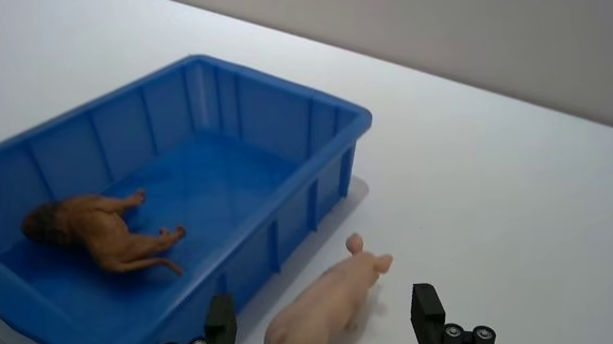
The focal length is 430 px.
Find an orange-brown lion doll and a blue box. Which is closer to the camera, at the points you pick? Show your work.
Orange-brown lion doll: pixel (103, 230), depth ~ 26.1 cm
Blue box: pixel (282, 85), depth ~ 34.3 cm
Depths: 26.1 < 34.3
Closer to the camera: orange-brown lion doll
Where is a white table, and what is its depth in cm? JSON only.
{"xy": [528, 214], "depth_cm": 35.1}
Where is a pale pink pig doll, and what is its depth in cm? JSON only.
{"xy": [318, 311], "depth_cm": 21.3}
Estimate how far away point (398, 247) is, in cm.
31.3
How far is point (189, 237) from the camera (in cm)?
30.7
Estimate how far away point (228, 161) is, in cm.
37.2
